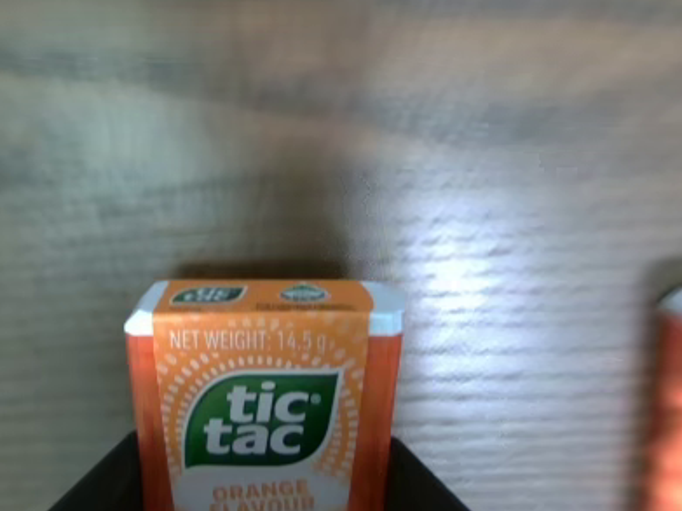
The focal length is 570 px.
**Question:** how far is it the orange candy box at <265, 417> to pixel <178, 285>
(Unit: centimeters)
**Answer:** Approximately 2.3 cm.

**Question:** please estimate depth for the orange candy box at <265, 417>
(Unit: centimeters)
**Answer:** Approximately 7.6 cm.

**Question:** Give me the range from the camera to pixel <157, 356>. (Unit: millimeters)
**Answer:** Approximately 73 mm.

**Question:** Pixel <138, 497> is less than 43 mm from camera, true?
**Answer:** No.

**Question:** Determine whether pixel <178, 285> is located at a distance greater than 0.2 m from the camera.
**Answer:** No.

